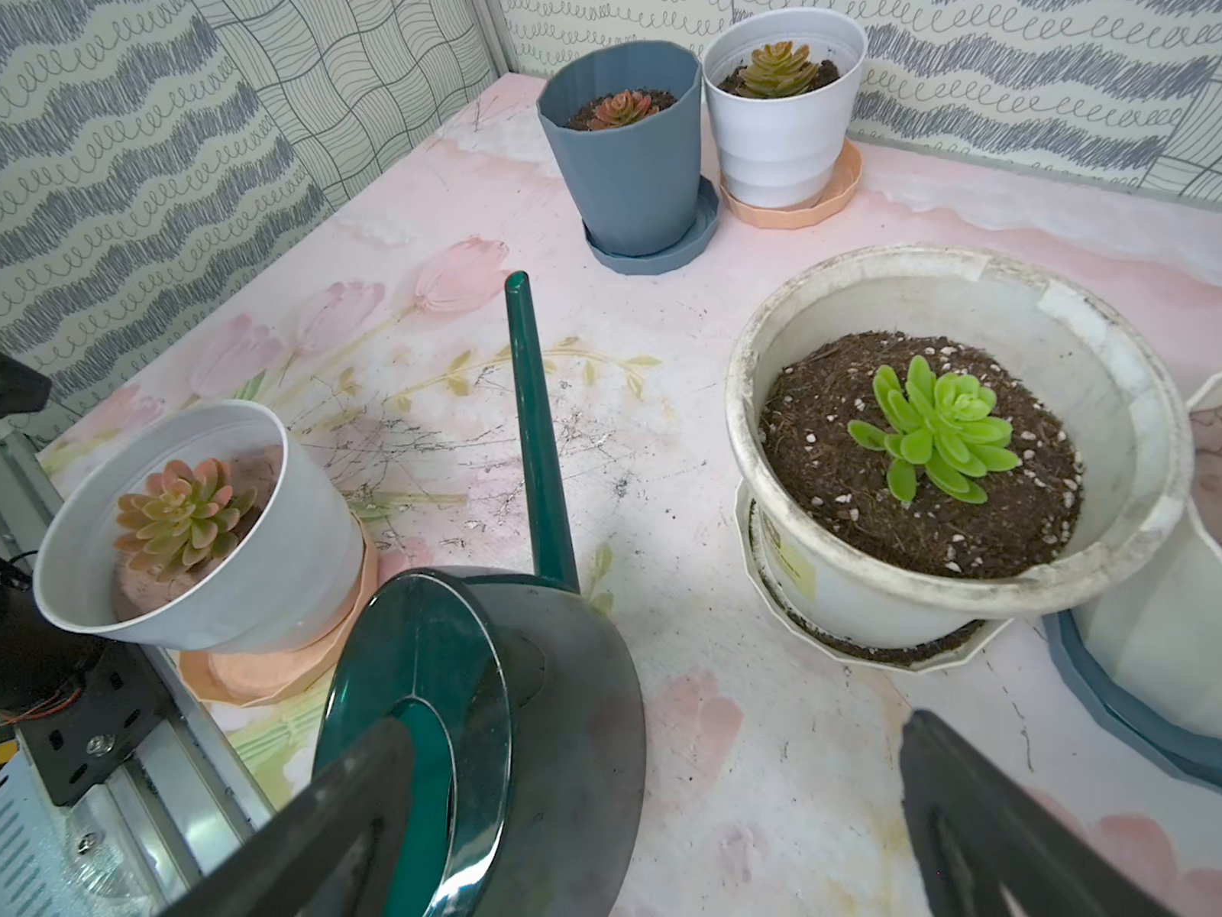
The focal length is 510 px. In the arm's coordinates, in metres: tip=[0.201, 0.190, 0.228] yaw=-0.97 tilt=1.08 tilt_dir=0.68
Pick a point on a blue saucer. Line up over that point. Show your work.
Blue saucer: pixel (1116, 711)
Going straight down, the gripper lands at: (706, 802)
Error right in the image ≈ 0.210 m
Error up in the image ≈ 0.037 m
Image right, in the arm's axes = (cos(yaw), sin(yaw)) = (cos(-0.97), sin(-0.97)) = (0.565, -0.825)
Image up, in the arm's axes = (-sin(yaw), cos(yaw)) = (0.825, 0.565)
Move = error right * image right + error up * image up = 0.210 * (0.565, -0.825) + 0.037 * (0.825, 0.565) = (0.149, -0.152) m
Target = tip + move = (0.201, 0.190) + (0.149, -0.152) = (0.350, 0.038) m
Distance to move = sqrt(0.149^2 + (-0.152)^2) = 0.213 m
Lined up already (within 0.02 m)? 0.213 >= 0.02, so no
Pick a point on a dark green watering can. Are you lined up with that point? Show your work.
Dark green watering can: pixel (484, 657)
Going straight down, the gripper lands at: (706, 802)
Error right in the image ≈ -0.066 m
Error up in the image ≈ 0.032 m
Image right, in the arm's axes = (cos(yaw), sin(yaw)) = (cos(-0.97), sin(-0.97)) = (0.565, -0.825)
Image up, in the arm's axes = (-sin(yaw), cos(yaw)) = (0.825, 0.565)
Move = error right * image right + error up * image up = -0.066 * (0.565, -0.825) + 0.032 * (0.825, 0.565) = (-0.011, 0.073) m
Target = tip + move = (0.201, 0.190) + (-0.011, 0.073) = (0.190, 0.263) m
Distance to move = sqrt((-0.011)^2 + 0.073^2) = 0.074 m
Lined up (within 0.02 m)? 0.074 >= 0.02, so no
